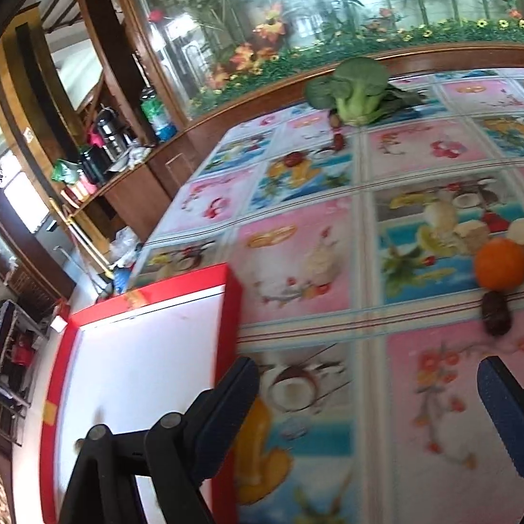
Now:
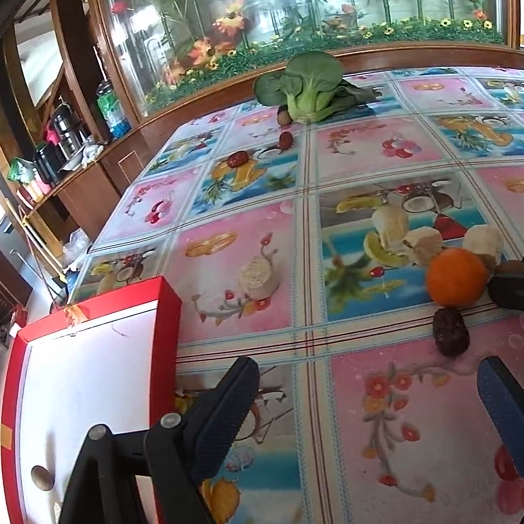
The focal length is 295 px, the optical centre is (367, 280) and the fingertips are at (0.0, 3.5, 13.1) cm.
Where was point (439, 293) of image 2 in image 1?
[486, 280]
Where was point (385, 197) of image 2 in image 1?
[435, 194]
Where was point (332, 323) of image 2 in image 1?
[389, 306]
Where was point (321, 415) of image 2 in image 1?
[376, 387]
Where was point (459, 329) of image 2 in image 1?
[504, 312]
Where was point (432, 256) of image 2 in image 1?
[479, 246]
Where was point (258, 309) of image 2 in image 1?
[319, 293]
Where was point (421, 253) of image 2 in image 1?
[469, 243]
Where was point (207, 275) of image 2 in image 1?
[269, 264]
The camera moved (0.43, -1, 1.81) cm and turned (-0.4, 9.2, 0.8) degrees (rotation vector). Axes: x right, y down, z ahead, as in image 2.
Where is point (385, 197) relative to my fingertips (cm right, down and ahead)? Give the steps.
Same point in image 1: (435, 194)
Lens distortion: small
With the camera's turn undone = (435, 194) rotated by (0.4, -9.2, -0.8) degrees = (385, 193)
Parallax in y = 193 − 197 = -4 px, too small to triangulate
Estimated depth ≈ 23.5 cm
Right of the camera ≈ 1.5 cm
Down from the camera ≈ -6.9 cm
From the fingertips = (right, down, depth) − fingertips = (1.5, -6.9, 23.5) − (0.0, 3.5, 13.1) = (1.5, -10.4, 10.4) cm
Is that point where the fingertips would close? no
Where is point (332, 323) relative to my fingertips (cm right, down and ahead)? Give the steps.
Same point in image 1: (389, 306)
Lens distortion: small
With the camera's turn undone = (389, 306) rotated by (0.4, -9.2, -0.8) degrees = (342, 304)
Parallax in y = 304 − 323 = -19 px
Pixels from centre = 304 − 280 = 24 px
Depth = (focal length × move down − pixels from centre × move ahead) / parallax = (295 × (-1) − 24 × 1.81) / (-19) = (-295 − 43.44) / (-19) = -338.44 / (-19) = 17.8 cm
Right of the camera = (x − centre x) × depth / focal length = (332 − 367) × 17.8 / 295 = -2.1 cm
Down from the camera = (y − centre y) × depth / focal length = (323 − 280) × 17.8 / 295 = 2.6 cm
From the fingertips = (right, down, depth) − fingertips = (-2.1, 2.6, 17.8) − (0.0, 3.5, 13.1) = (-2.1, -0.9, 4.7) cm
Is that point where the fingertips would close? no
